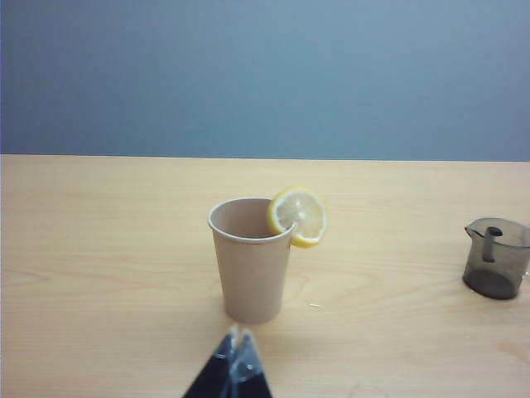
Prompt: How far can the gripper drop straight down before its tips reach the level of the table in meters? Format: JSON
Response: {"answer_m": 0.168}

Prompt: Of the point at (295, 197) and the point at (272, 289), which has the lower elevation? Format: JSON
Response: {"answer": "point at (272, 289)"}

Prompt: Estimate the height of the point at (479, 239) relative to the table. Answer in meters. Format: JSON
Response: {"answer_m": 0.058}

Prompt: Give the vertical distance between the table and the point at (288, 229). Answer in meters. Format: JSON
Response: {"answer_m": 0.092}

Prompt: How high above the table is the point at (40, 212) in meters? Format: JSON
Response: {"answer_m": 0.000}

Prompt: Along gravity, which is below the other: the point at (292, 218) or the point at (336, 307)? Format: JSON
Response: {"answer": "point at (336, 307)"}

